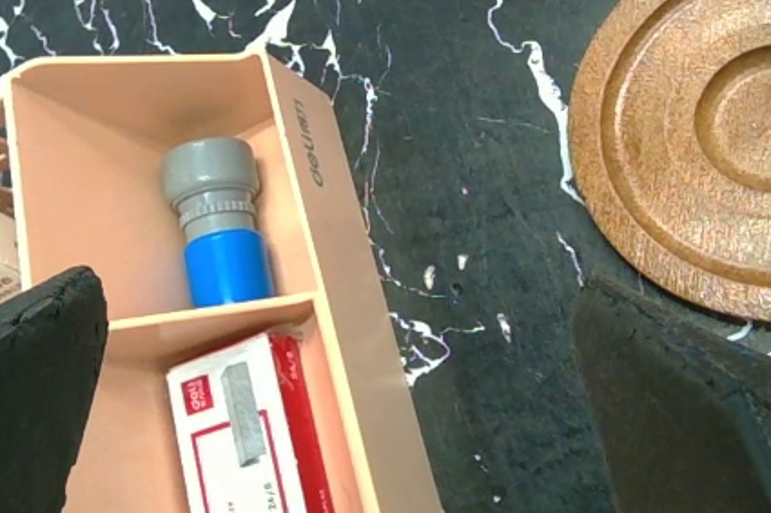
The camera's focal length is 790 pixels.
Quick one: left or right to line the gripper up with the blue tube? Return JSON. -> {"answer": "left"}
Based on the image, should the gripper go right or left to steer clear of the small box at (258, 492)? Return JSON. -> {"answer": "right"}
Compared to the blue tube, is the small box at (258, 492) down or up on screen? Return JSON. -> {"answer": "down"}
